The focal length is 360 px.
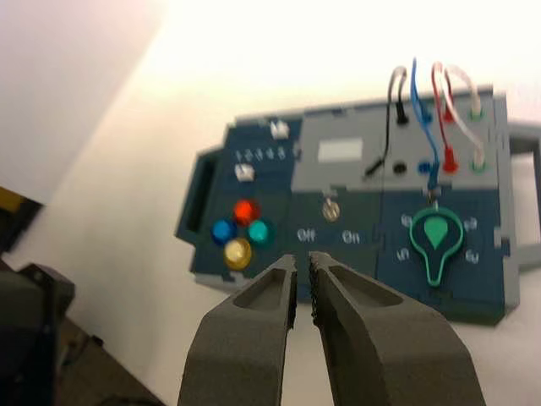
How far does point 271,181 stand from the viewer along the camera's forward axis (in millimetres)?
411

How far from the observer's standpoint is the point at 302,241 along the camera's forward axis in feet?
1.189

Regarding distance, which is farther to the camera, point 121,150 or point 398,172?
point 121,150

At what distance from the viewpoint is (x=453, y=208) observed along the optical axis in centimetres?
31.2

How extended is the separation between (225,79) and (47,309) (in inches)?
18.09

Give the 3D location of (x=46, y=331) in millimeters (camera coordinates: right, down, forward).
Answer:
(-260, 150, 425)

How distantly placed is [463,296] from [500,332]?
95 millimetres

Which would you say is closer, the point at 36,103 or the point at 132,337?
the point at 132,337

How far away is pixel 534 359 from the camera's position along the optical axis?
311 mm

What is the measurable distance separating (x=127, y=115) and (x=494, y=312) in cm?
72.3

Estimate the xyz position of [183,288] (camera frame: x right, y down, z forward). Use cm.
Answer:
(-12.2, 12.1, 51.1)

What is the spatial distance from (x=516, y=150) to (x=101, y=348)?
57.7 cm

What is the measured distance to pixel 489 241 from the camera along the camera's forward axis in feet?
0.943

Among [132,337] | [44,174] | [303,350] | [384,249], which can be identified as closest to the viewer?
[384,249]

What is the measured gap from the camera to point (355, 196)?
0.359 metres

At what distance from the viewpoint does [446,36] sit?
1.620 ft

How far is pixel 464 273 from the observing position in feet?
0.934

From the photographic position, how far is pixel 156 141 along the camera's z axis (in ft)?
2.205

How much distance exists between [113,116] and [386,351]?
0.817 meters

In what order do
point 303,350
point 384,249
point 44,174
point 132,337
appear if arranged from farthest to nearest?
point 44,174 → point 132,337 → point 303,350 → point 384,249

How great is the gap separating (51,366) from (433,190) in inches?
17.84

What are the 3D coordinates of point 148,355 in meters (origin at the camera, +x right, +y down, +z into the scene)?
(-0.165, 0.207, 0.491)

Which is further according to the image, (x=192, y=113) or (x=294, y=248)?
(x=192, y=113)
